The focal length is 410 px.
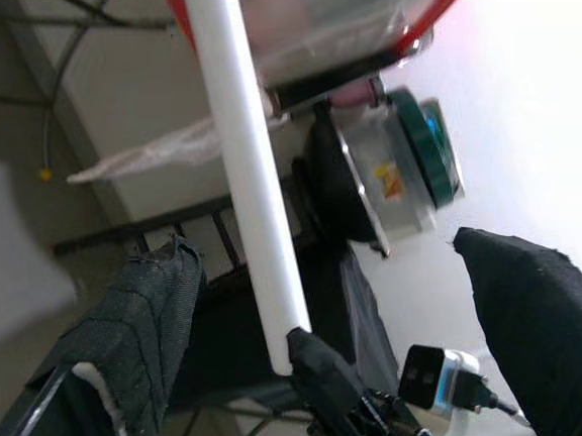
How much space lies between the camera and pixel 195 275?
0.320 feet

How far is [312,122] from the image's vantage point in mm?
1080

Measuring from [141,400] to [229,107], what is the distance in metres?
0.214

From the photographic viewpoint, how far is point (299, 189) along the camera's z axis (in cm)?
99.2

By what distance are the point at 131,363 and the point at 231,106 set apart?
0.212m

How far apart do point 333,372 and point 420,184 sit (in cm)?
78.5

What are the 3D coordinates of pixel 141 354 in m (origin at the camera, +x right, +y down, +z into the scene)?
(-0.026, 0.024, 0.072)

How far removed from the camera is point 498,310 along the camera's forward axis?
8.7 centimetres

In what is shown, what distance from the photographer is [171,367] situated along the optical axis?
0.082m

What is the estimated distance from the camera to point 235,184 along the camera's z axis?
0.265 metres

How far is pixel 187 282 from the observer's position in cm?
9.3

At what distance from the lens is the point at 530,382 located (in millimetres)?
76

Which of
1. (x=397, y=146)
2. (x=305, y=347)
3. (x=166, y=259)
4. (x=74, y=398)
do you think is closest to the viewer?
(x=74, y=398)

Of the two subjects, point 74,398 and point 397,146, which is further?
point 397,146

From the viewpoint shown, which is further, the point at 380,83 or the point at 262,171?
the point at 380,83

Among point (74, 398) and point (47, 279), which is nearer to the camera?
point (74, 398)

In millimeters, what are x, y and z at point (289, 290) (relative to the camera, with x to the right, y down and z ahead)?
(-1, 45, 258)

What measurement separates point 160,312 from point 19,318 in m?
1.041

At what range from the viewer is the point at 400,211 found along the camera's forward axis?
3.173 feet

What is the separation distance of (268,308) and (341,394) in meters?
0.065

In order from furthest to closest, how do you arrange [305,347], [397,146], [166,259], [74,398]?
[397,146] → [305,347] → [166,259] → [74,398]

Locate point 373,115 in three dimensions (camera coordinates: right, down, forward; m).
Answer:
(0.190, -0.237, 0.942)
